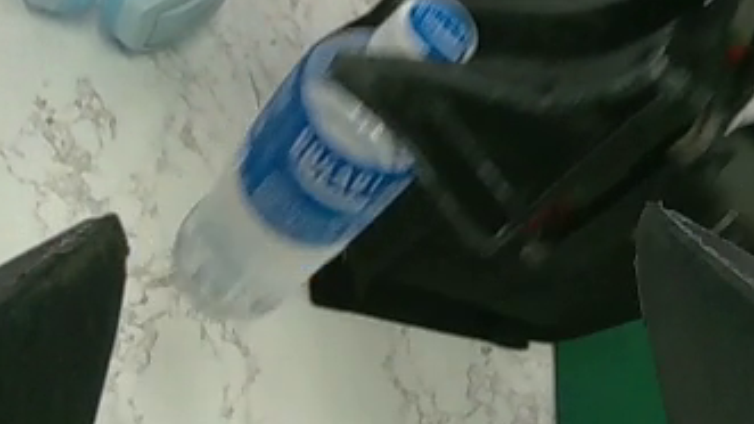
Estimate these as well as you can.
Estimate the distance between the fingertips and the bottle. 6.8 inches
